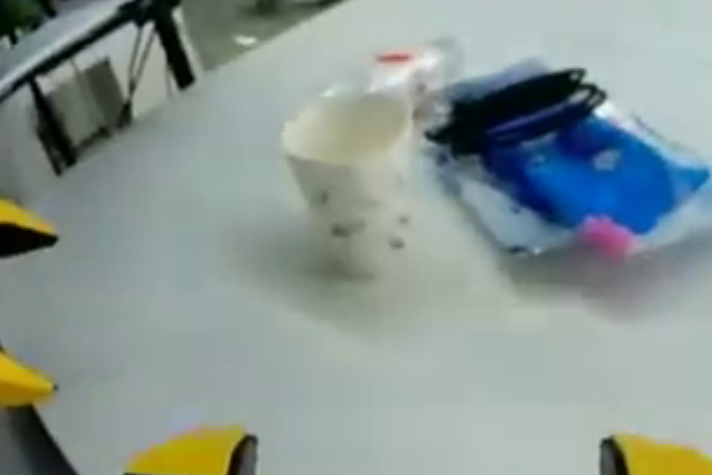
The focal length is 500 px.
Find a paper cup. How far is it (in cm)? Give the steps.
Pixel: (348, 144)
Edge pixels: (347, 95), (347, 273)
Size in the image = 273 - 95 = 178 px
Physical size ≈ 9.9 cm
Depth = focal length · physical size / size in the image = 500 · 9.9 / 178 = 27.8 cm
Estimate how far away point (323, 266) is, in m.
0.286
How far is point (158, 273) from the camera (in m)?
0.303
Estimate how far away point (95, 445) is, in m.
0.197
